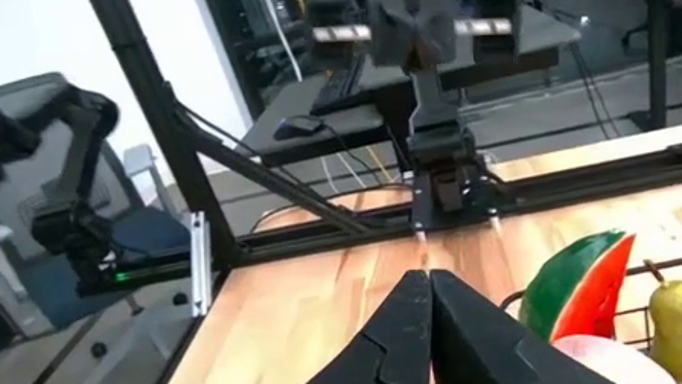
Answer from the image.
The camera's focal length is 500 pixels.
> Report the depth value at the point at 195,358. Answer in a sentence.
I'd say 0.62 m.
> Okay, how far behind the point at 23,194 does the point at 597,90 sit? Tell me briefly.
By about 1.52 m.
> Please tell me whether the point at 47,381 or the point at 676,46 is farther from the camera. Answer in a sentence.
That would be the point at 676,46.
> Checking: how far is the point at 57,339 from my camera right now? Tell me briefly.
Maybe 2.41 m.
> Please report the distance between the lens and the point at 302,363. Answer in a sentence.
I'd say 0.55 m.
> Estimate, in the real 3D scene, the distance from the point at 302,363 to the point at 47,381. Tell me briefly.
Looks like 2.06 m.
